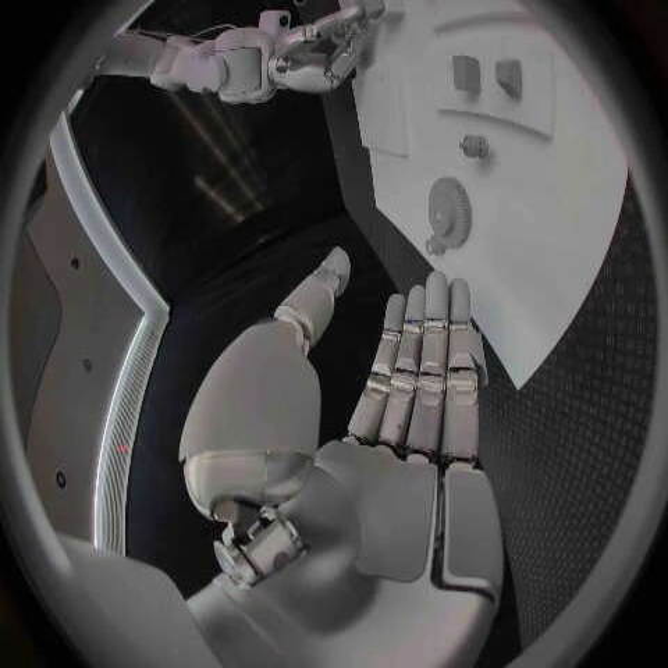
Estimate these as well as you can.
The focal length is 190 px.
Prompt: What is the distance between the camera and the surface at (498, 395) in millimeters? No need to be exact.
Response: 170 mm

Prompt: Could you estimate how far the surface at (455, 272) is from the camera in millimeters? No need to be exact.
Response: 199 mm

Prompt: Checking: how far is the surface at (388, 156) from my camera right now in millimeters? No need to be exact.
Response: 255 mm

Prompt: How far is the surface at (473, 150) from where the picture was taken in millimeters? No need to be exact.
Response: 86 mm

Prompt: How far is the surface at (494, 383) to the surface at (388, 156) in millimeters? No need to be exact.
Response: 309 mm

